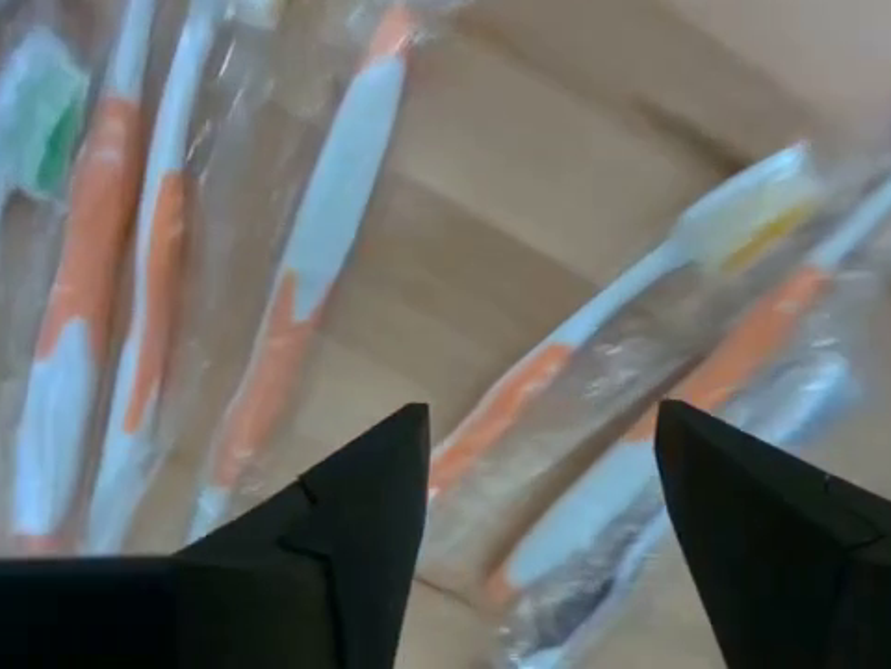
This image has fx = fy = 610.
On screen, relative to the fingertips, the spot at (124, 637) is lower.
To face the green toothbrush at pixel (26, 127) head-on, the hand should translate 10.8 cm left and 5.2 cm up.
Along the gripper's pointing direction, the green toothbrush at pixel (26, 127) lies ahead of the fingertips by 3.4 cm.
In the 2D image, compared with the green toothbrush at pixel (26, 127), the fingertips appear lower.
